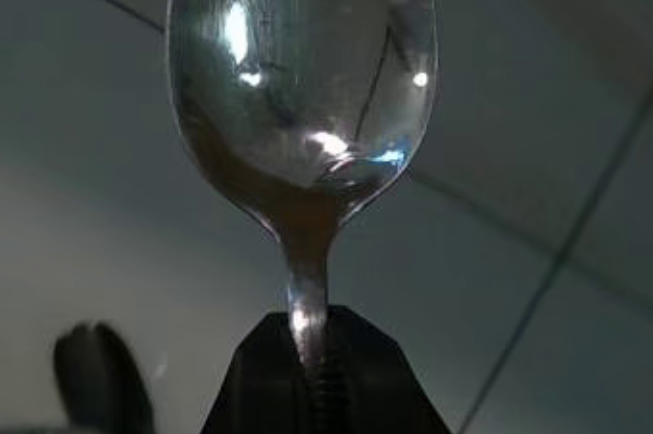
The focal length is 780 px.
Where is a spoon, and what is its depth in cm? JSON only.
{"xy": [300, 6], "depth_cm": 11.5}
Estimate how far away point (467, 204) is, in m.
0.680
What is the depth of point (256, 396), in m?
0.081
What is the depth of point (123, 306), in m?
0.689
